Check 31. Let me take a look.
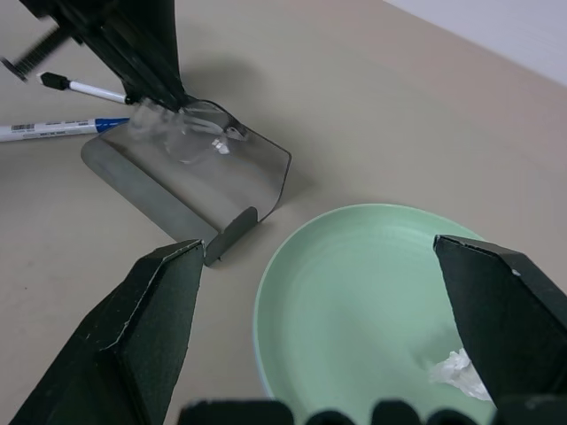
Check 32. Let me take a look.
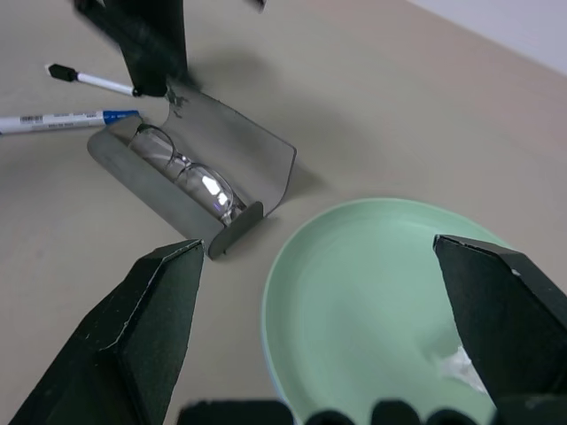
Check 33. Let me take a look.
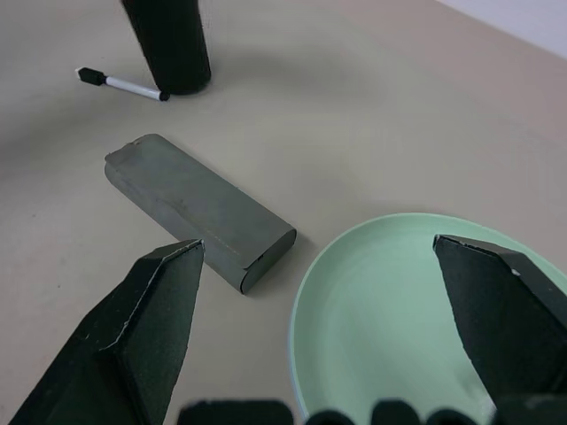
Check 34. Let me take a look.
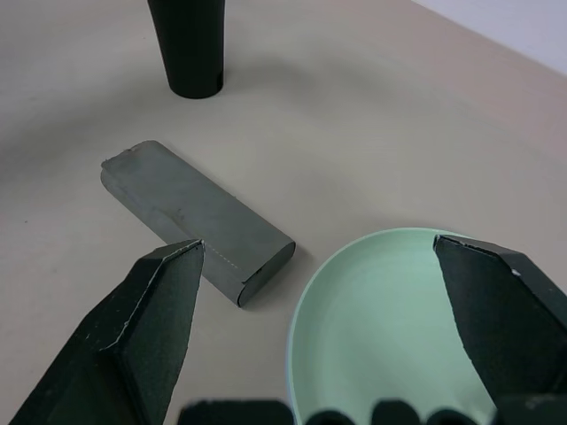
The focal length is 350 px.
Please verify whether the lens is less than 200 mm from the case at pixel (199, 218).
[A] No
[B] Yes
A

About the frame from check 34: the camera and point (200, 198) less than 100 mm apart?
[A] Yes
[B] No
B

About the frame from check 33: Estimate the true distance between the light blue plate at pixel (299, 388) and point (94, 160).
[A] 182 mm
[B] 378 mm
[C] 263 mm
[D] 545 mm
C

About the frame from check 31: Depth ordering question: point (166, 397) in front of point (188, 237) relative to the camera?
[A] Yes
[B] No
A

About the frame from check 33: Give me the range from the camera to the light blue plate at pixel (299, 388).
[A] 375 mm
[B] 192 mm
B

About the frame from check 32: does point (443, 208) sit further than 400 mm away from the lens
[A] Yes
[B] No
B

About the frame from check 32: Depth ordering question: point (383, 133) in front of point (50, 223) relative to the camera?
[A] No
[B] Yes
A

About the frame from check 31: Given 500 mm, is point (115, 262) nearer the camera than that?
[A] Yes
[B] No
A

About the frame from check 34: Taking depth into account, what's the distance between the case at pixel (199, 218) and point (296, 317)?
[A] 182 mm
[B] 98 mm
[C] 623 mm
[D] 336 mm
B

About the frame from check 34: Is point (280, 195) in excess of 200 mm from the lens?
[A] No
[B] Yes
B

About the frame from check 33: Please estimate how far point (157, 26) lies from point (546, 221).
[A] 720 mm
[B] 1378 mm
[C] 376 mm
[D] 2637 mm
C

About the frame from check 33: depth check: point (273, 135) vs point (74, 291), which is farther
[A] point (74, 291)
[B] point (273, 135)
B

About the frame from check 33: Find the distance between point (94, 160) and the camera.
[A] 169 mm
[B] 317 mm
B

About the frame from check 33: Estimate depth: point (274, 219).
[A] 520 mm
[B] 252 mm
B

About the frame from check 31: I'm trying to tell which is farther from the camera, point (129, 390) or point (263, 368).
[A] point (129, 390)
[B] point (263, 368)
B

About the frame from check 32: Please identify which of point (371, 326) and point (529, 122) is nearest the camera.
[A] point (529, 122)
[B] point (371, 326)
B

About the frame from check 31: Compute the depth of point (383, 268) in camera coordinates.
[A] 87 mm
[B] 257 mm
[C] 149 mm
B

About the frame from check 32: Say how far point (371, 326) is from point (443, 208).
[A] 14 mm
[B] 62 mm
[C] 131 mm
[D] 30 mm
C

